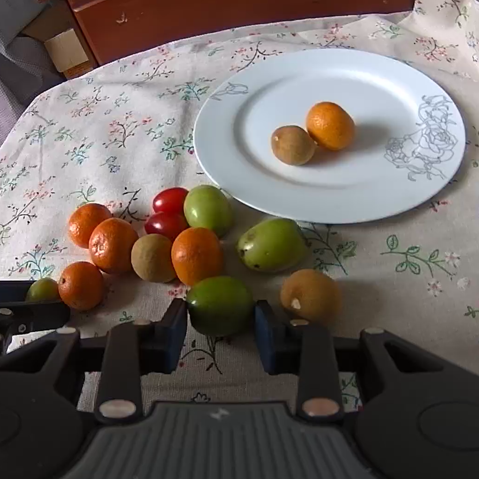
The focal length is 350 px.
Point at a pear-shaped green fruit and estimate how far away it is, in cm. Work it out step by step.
Position in the image: (272, 245)
Endpoints: (240, 258), (302, 234)
Span in the image = √((302 - 240)² + (258 - 234)²) = 66 px
Real span ≈ 3.4 cm
Distance from the camera = focal length × real span / span in the image = 350 × 3.4 / 66 = 18.0 cm
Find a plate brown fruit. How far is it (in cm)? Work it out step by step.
Position in the image: (293, 145)
Endpoints: (273, 132), (312, 158)
Span in the image = √((312 - 273)² + (158 - 132)²) = 47 px
Real span ≈ 3.0 cm
Distance from the camera = focal length × real span / span in the image = 350 × 3.0 / 47 = 22.3 cm
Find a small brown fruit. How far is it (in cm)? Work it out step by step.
Position in the image: (153, 259)
Endpoints: (149, 234), (155, 282)
Span in the image = √((155 - 149)² + (282 - 234)²) = 48 px
Real span ≈ 2.7 cm
Distance from the camera = focal length × real span / span in the image = 350 × 2.7 / 48 = 19.7 cm
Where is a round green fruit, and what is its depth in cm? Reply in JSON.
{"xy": [220, 302], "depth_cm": 13.7}
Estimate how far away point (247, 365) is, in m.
0.155
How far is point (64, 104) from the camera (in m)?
0.400
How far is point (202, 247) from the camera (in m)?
0.173
